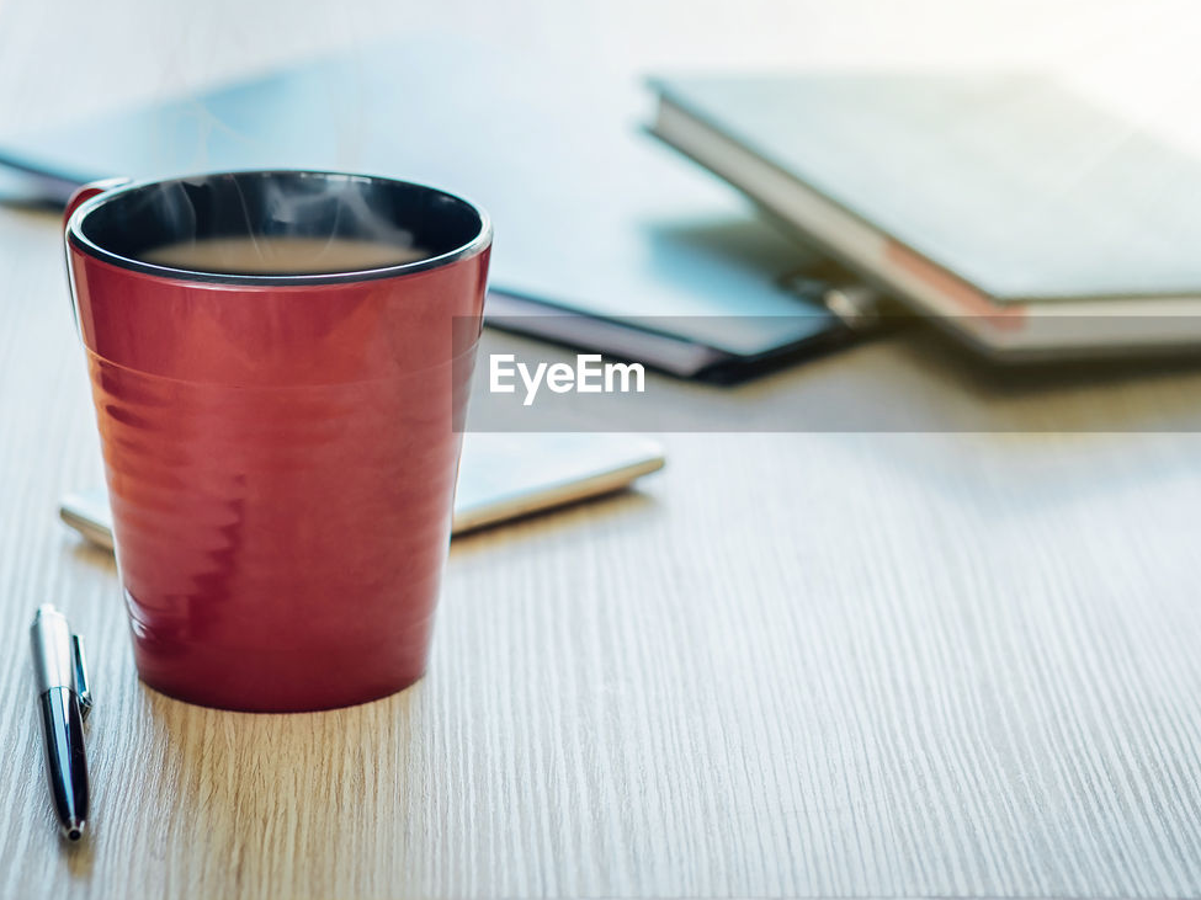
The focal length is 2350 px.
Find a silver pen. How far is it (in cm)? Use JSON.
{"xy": [63, 714], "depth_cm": 48.4}
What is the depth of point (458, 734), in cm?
50.1
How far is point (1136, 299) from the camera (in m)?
0.700
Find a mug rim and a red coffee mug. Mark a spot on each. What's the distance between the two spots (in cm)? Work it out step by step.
Mug rim: at (272, 280), depth ~ 45.2 cm
Red coffee mug: at (277, 431), depth ~ 46.5 cm
Offset in the image plane ~ 2.9 cm
Depth offset = 46.5 - 45.2 = 1.3 cm
Straight-line distance = sqrt(offset in the image plane**2 + depth offset**2) = sqrt(2.9**2 + 1.3**2) = 3.2 cm
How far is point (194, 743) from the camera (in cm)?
48.8
